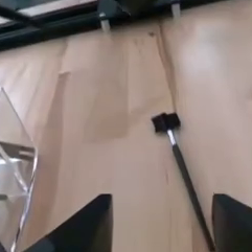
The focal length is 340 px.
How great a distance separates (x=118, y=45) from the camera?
0.478 metres

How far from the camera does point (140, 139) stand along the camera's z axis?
0.316 m

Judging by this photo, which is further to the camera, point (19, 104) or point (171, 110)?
point (19, 104)

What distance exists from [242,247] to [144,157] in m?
0.217

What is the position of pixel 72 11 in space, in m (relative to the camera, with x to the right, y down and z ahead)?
(-0.088, -0.189, 0.575)

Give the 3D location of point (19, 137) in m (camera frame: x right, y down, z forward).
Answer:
(-0.100, 0.011, 0.321)

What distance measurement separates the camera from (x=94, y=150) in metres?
0.319

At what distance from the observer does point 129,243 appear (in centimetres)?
23.3

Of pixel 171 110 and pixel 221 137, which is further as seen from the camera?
pixel 171 110

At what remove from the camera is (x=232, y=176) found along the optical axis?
25.8 cm

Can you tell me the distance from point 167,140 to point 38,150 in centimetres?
13.1

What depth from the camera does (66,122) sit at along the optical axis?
1.198 feet

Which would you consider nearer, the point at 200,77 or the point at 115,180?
the point at 115,180

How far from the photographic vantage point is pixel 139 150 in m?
0.306

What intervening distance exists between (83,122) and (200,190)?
15.4 centimetres

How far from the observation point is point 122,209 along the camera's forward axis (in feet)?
0.848

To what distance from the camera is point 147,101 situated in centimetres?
36.1

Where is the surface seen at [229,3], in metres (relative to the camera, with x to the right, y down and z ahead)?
(0.150, -0.176, 0.500)

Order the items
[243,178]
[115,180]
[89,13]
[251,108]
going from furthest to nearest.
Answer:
[89,13] > [251,108] > [115,180] > [243,178]

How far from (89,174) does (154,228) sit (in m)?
0.085

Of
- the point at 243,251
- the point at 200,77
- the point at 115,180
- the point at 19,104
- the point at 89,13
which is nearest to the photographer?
the point at 243,251

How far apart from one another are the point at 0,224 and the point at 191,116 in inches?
7.61

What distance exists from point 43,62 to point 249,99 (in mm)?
297
